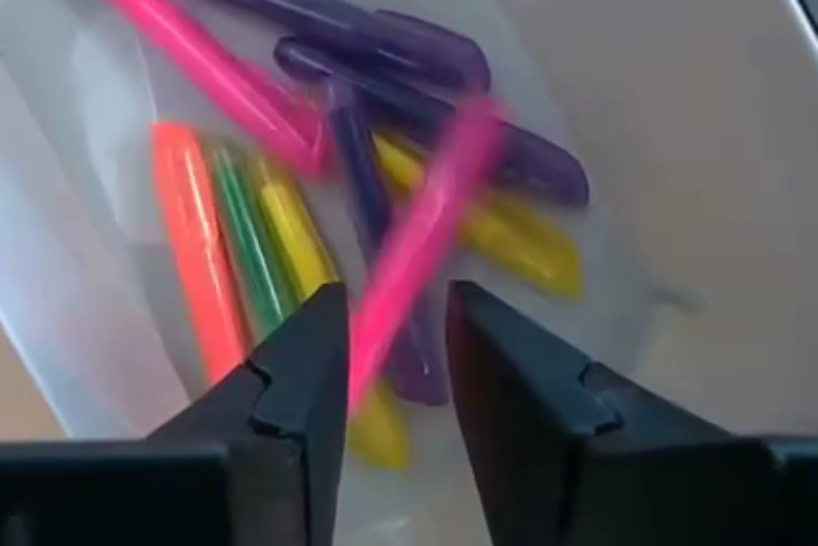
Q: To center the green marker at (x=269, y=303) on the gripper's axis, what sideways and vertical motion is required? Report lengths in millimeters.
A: left 29 and down 23
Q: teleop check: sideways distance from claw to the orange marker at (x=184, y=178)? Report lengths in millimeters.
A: left 50
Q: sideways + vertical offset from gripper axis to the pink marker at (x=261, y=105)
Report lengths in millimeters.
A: left 31 and up 23
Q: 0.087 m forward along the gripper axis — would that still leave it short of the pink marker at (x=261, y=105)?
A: nope
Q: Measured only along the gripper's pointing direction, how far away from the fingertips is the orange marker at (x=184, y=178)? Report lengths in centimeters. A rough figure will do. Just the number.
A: 5
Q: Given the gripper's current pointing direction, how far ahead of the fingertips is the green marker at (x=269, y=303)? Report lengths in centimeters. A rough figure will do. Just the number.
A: 4
